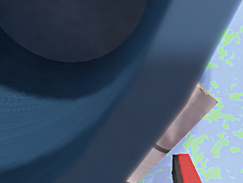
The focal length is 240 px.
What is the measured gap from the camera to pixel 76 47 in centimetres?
9.6

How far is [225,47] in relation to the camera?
0.095 metres

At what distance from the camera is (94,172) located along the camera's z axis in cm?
1.4

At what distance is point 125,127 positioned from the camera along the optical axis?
13 millimetres
